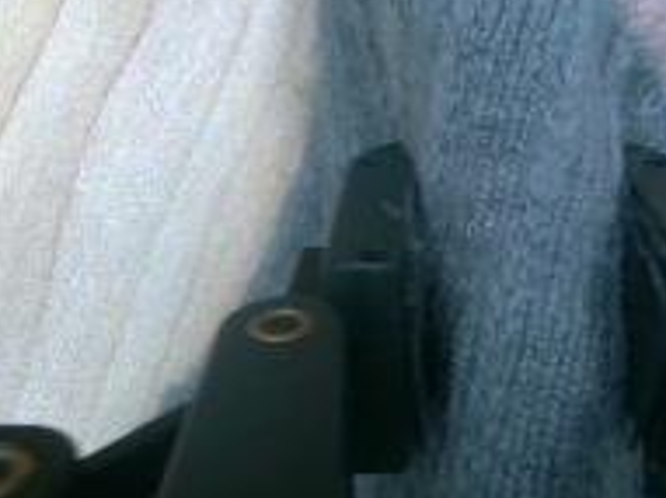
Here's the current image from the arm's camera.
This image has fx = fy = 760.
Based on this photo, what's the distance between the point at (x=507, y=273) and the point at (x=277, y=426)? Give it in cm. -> 3.3 cm
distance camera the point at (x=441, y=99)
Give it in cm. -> 9.0 cm
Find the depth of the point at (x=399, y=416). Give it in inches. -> 3.2 in
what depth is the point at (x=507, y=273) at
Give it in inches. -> 3.3 in
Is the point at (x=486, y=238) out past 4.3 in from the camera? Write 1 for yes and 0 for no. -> 0
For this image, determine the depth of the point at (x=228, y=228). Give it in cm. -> 12.0 cm
